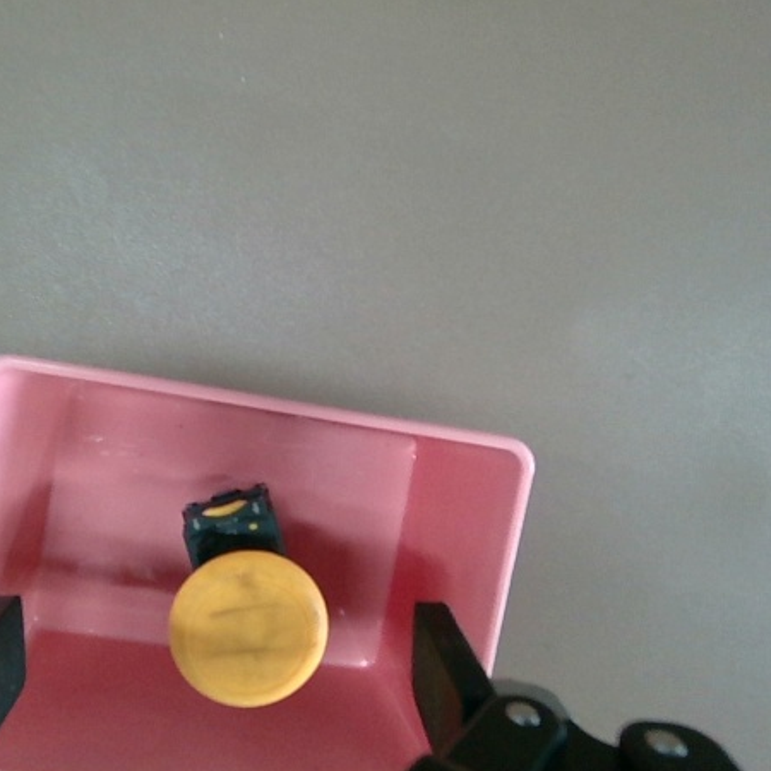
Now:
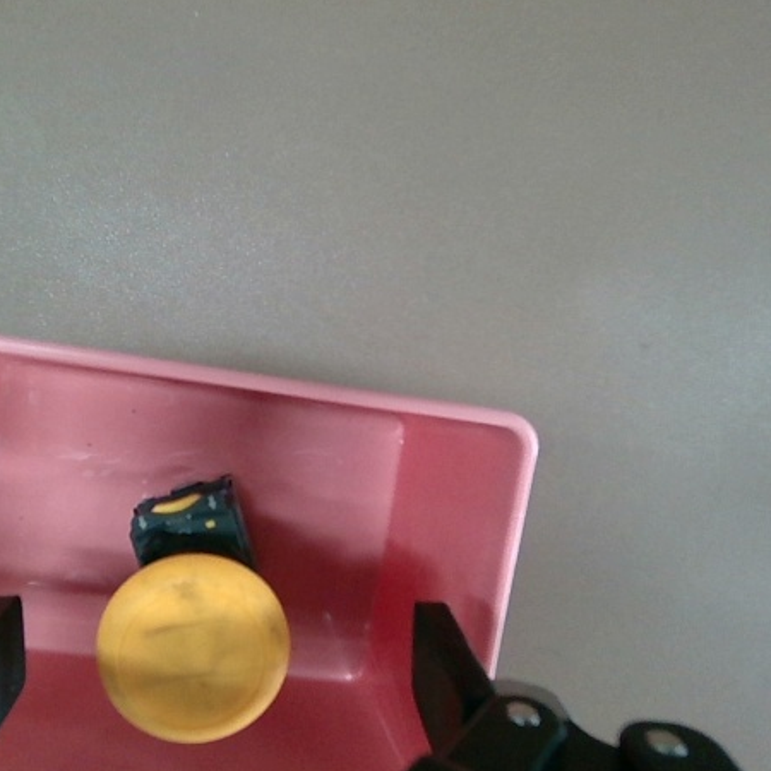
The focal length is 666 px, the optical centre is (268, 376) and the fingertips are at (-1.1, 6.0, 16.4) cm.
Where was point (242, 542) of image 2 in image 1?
[279, 542]
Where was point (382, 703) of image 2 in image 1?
[395, 687]
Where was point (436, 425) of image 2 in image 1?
[445, 446]
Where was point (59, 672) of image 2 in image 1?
[109, 653]
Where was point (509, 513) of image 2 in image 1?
[508, 523]
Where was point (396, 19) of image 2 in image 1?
[416, 87]
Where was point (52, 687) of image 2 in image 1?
[105, 666]
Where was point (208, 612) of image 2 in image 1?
[263, 599]
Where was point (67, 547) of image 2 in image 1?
[119, 542]
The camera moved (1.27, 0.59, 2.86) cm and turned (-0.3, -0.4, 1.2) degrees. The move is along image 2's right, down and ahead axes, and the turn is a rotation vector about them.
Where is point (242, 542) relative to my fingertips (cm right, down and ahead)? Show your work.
In image 1: (279, 542)
Lens distortion: small
Without the rotation = (279, 542) rotated by (0.3, 0.4, -1.2) degrees = (287, 538)
Shift in x = 287 − 242 = 45 px
Pixels from centre = 287 − 268 = 19 px
Depth = (focal length × move right − pixels from centre × move ahead) / shift = (666 × 1.27 − 19 × 2.86) / 45 = (845.82 − 54.34) / 45 = 791.48 / 45 = 17.6 cm
Right of the camera = (x − centre x) × depth / focal length = (242 − 268) × 17.6 / 666 = -0.7 cm
Down from the camera = (y − centre y) × depth / focal length = (542 − 376) × 17.6 / 666 = 4.4 cm
Offset = (right, down, depth) − fingertips = (-0.7, 4.4, 17.6) − (-1.1, 6.0, 16.4) = (0.4, -1.6, 1.2) cm
Would closing now pinch that exact spot? maybe
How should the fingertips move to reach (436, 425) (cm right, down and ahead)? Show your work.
In image 1: (445, 446)
Lens distortion: small, but the parallax is too slight for a reliable depth
Estimated depth ≈ 19.5 cm
Right of the camera = (x − centre x) × depth / focal length = (436 − 268) × 19.5 / 666 = 4.9 cm
Down from the camera = (y − centre y) × depth / focal length = (425 − 376) × 19.5 / 666 = 1.4 cm
Offset = (right, down, depth) − fingertips = (4.9, 1.4, 19.5) − (-1.1, 6.0, 16.4) = (6.0, -4.6, 3.1) cm
Would closing now pinch that exact spot? no
